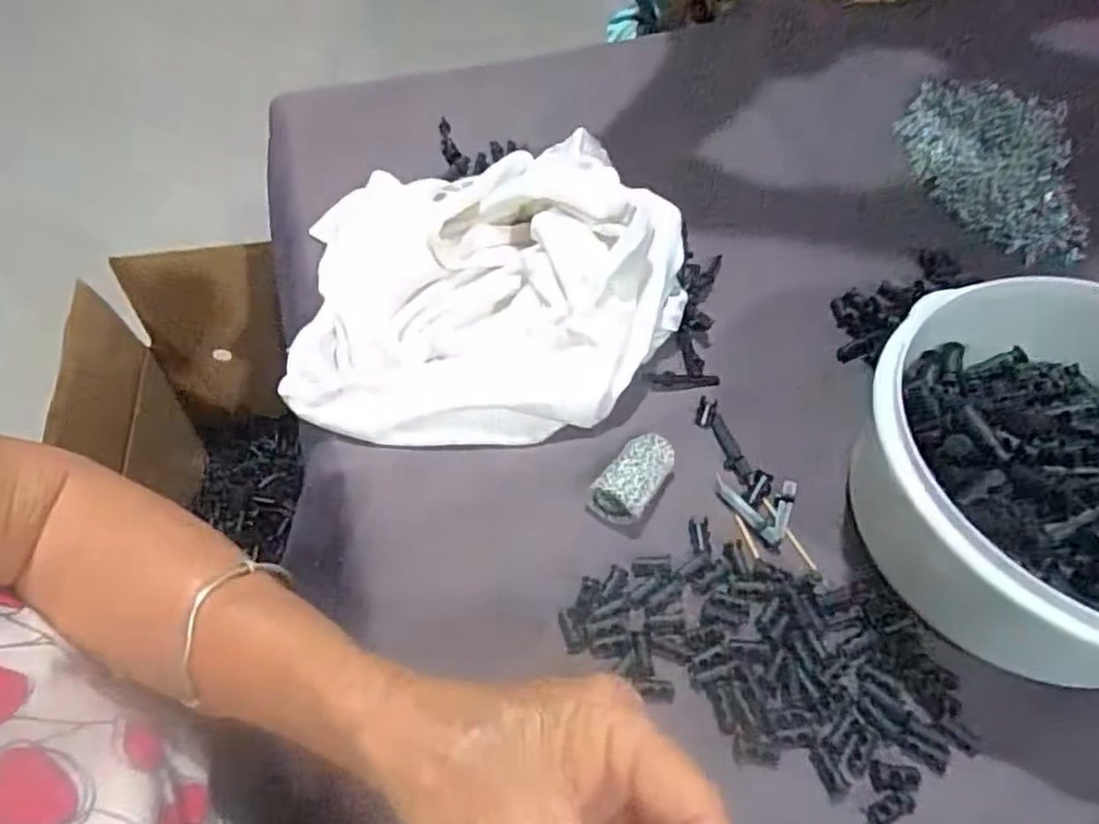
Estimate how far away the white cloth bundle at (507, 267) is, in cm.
37.3
